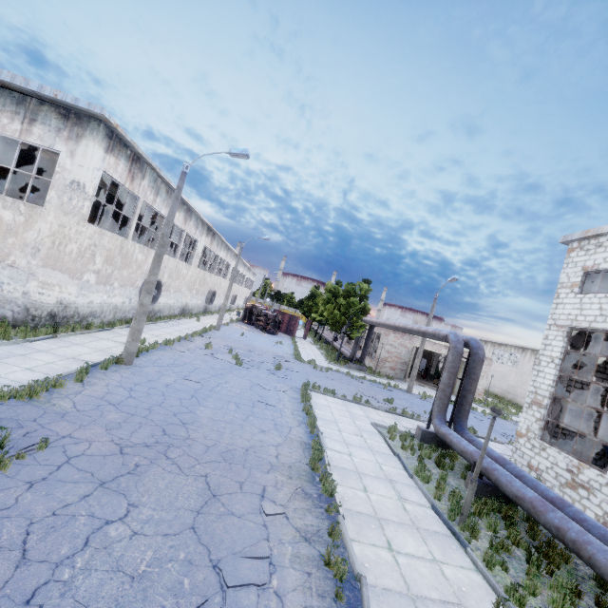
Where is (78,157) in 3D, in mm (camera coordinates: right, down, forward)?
(-9973, -6488, 13438)

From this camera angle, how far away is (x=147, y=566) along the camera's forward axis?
14.9 ft

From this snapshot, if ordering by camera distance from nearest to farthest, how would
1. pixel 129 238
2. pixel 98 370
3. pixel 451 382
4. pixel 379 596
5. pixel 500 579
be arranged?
pixel 379 596, pixel 500 579, pixel 98 370, pixel 451 382, pixel 129 238

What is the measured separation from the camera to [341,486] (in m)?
8.30

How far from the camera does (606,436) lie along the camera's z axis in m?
14.0

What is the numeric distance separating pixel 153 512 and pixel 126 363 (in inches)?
341

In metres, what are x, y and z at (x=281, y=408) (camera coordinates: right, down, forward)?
(-0.97, 4.50, 13.15)

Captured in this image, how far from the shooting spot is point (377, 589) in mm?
5340

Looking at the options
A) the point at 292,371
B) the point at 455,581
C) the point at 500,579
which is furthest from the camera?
the point at 292,371

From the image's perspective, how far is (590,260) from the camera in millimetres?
13297

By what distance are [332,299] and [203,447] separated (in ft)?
120

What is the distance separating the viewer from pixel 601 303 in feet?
40.3

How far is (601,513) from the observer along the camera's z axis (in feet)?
33.7

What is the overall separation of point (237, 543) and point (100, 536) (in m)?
2.21

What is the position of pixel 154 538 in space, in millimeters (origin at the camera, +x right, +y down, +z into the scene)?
(-2490, 3897, 5059)

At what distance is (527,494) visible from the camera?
8352 millimetres

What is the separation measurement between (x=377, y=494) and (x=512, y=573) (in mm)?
3184

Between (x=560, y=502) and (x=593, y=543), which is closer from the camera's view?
(x=593, y=543)

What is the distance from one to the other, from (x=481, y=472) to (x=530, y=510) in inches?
82.1

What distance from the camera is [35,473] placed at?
223 inches

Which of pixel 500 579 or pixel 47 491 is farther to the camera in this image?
pixel 500 579

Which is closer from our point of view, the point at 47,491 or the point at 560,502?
the point at 47,491

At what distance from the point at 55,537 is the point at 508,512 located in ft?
36.5
